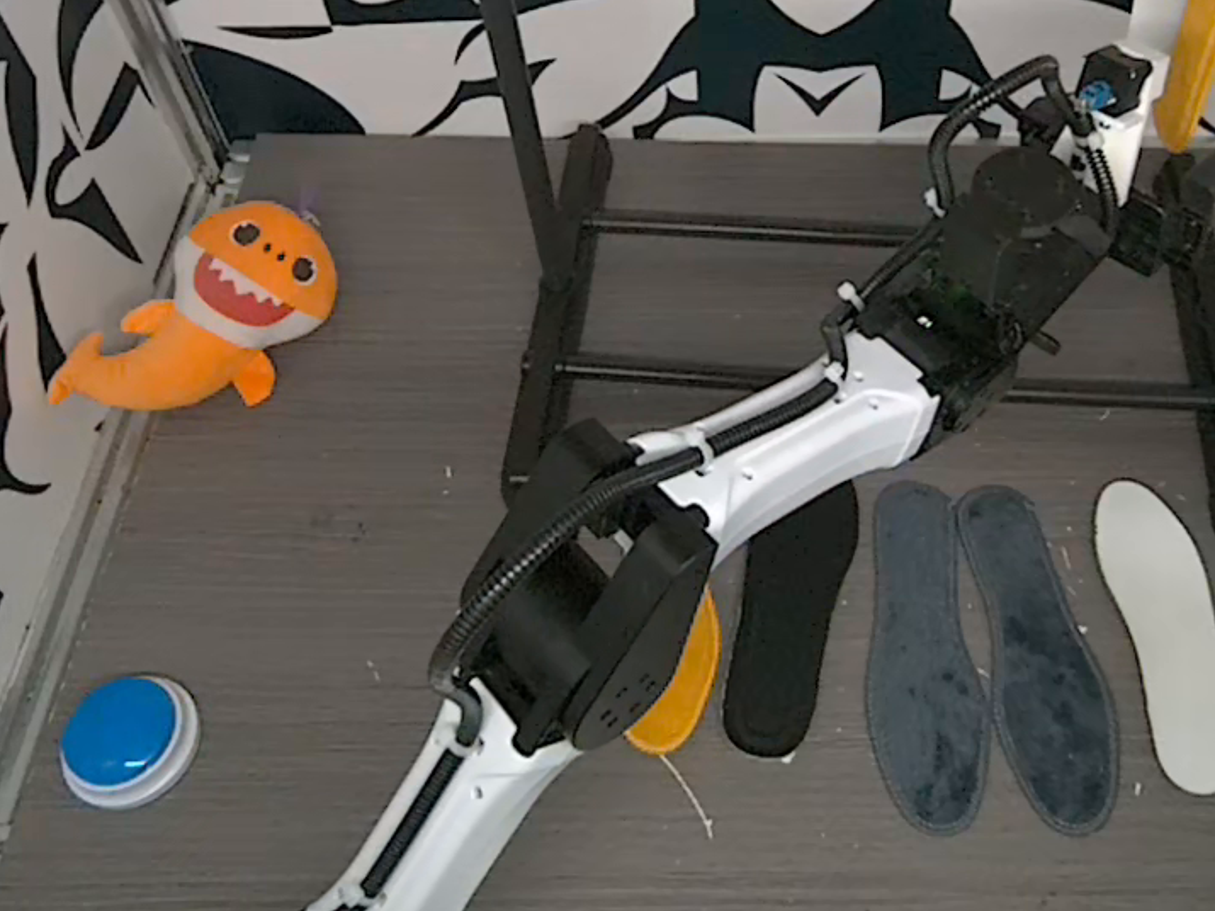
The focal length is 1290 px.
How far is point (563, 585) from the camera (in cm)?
59.0
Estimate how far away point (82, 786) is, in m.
0.847
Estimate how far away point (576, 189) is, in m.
1.164
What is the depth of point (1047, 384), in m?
1.137
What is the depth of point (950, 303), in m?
0.730
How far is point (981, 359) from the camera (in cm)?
71.5
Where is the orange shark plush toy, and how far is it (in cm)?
(247, 276), 102.5 cm
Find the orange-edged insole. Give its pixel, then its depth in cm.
(1154, 561), 96.0 cm
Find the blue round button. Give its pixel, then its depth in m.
(135, 735), 0.863 m
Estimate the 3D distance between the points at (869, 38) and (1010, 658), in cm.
56.4
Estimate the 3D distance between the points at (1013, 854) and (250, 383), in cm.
67.7
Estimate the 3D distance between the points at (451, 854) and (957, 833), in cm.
37.5
